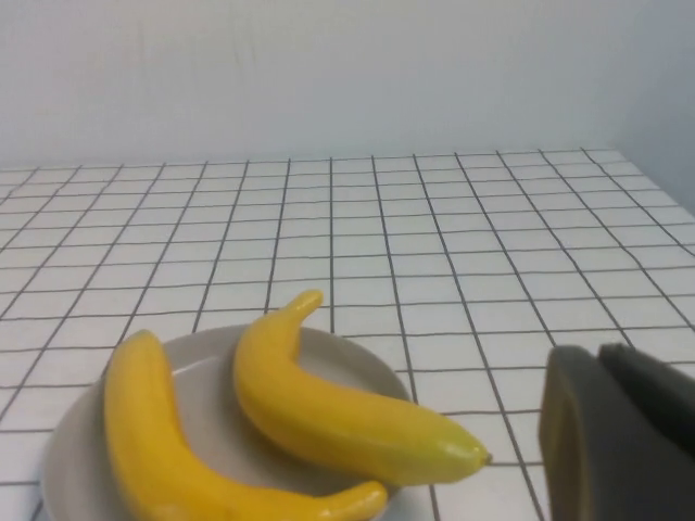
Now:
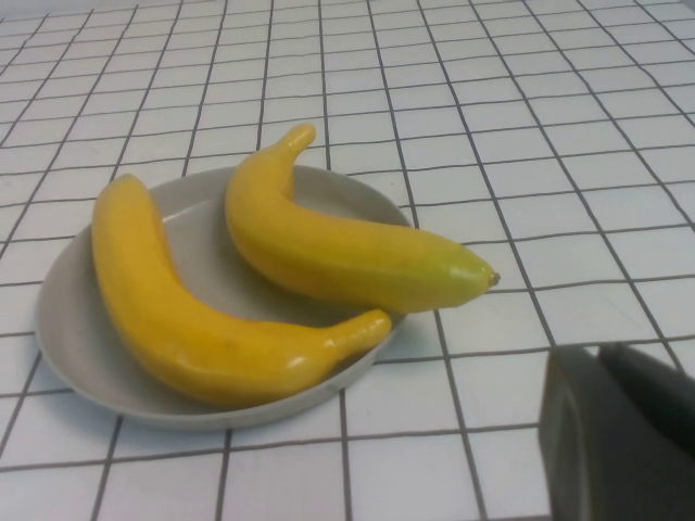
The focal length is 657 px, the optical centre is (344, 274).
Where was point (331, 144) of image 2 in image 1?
[336, 305]
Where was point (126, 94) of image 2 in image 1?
[147, 247]
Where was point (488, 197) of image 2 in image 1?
[481, 366]
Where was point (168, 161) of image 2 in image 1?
[182, 313]
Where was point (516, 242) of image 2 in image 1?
[508, 414]
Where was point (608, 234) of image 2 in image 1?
hidden
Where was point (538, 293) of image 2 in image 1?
[529, 469]
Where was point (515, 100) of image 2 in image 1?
[507, 273]
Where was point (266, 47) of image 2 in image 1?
[280, 209]
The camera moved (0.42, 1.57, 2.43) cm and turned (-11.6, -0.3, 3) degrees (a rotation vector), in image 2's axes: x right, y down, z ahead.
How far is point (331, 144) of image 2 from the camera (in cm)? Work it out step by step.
In image 1: (336, 305)
Lens distortion: small
Without the rotation = (336, 305) rotated by (11.6, 0.3, -3) degrees = (338, 171)
Parallax in y = 171 - 144 = 27 px
Pixels from centre = 171 - 274 = -103 px
Depth = (focal length * move down - pixels from centre * move ahead) / parallax = (657 * 1.57 - (-103) * 2.43) / 27 = (1031.49 - (-250.29)) / 27 = 1281.78 / 27 = 47.5 cm
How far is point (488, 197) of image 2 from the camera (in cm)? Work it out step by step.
In image 1: (481, 366)
Lens distortion: small
Without the rotation = (481, 366) rotated by (11.6, 0.3, -3) degrees = (485, 225)
Parallax in y = 225 - 197 = 28 px
Pixels from centre = 225 - 274 = -49 px
Depth = (focal length * move down - pixels from centre * move ahead) / parallax = (657 * 1.57 - (-49) * 2.43) / 28 = (1031.49 - (-119.07)) / 28 = 1150.56 / 28 = 41.1 cm
